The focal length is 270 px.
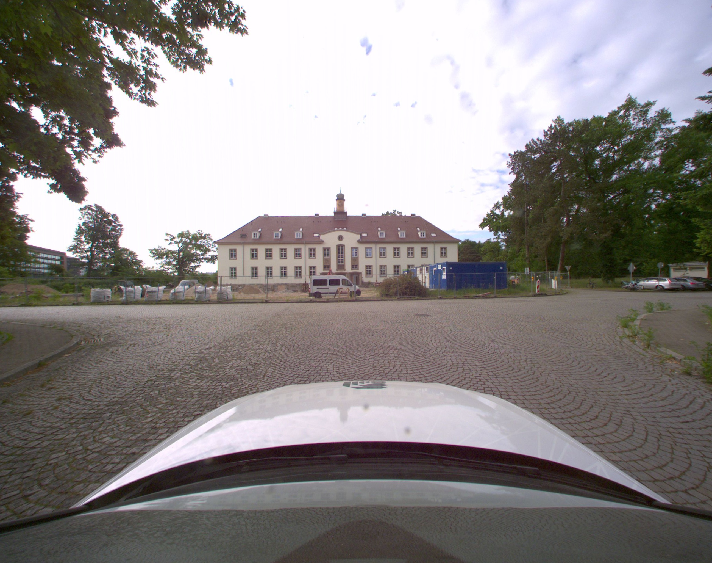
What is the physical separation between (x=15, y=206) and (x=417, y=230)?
5506 cm

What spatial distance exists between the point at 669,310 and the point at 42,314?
30953mm

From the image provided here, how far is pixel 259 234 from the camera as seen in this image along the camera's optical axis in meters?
56.2

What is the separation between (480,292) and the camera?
23903mm

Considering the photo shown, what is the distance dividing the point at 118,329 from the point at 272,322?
5.30 m

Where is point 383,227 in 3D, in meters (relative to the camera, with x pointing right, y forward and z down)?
(4.98, 60.15, -11.75)

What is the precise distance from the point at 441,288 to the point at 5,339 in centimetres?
2607

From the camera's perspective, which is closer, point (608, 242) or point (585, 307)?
point (585, 307)

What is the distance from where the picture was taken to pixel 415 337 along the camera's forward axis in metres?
7.01

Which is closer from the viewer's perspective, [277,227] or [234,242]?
[234,242]

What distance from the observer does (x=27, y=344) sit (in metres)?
6.85

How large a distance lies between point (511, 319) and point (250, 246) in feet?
174

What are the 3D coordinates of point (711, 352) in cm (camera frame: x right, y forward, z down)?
(667, 507, 137)

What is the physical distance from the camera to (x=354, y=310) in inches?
534

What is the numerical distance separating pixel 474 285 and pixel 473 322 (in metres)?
17.4

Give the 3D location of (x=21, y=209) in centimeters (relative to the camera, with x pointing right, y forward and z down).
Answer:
(-1889, 1480, -383)

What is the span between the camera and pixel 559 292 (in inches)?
932

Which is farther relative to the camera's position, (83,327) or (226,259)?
(226,259)

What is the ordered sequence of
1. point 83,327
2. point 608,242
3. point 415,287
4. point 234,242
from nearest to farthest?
point 83,327, point 415,287, point 608,242, point 234,242

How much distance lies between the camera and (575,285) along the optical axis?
1381 inches

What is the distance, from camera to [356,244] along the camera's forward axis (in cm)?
5574

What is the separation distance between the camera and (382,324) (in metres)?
9.20

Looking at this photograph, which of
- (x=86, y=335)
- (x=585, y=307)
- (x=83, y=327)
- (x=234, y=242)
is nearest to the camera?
(x=86, y=335)
